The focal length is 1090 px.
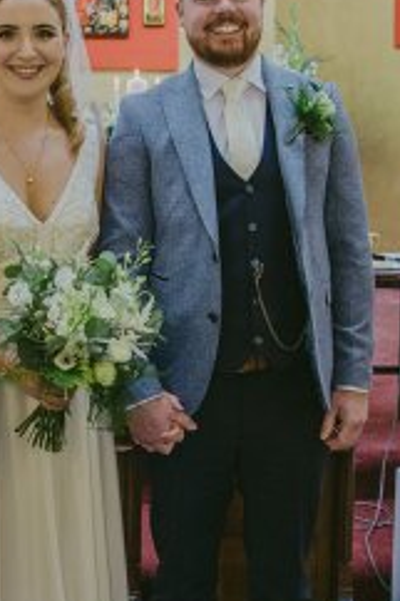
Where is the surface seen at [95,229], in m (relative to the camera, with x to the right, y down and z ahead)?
(-0.22, -0.15, 2.29)

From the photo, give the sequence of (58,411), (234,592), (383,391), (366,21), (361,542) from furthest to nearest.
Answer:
(366,21)
(383,391)
(361,542)
(234,592)
(58,411)

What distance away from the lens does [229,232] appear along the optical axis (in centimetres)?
229

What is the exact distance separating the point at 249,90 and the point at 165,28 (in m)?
7.07

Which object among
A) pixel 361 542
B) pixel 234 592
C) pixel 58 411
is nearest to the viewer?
pixel 58 411

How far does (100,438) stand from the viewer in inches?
92.2

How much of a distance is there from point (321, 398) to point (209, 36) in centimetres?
80

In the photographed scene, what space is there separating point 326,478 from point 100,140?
4.19 ft

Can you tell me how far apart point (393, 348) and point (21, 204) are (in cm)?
445

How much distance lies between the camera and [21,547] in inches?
90.0

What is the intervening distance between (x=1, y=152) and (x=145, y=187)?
311mm

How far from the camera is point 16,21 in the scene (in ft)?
7.12

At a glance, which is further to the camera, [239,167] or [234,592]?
[234,592]

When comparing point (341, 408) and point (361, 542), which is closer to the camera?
point (341, 408)

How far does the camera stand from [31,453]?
2.28 meters

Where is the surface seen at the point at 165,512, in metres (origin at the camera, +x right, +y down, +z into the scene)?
(-0.08, 0.45, 2.42)

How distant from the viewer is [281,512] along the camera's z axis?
242 centimetres

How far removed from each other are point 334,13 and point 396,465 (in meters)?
5.54

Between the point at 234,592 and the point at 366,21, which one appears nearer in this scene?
the point at 234,592

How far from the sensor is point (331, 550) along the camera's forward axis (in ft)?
10.6

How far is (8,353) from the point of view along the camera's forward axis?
6.94ft

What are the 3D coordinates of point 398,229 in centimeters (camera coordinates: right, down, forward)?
(155, -57, 875)

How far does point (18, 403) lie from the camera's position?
2.28 metres
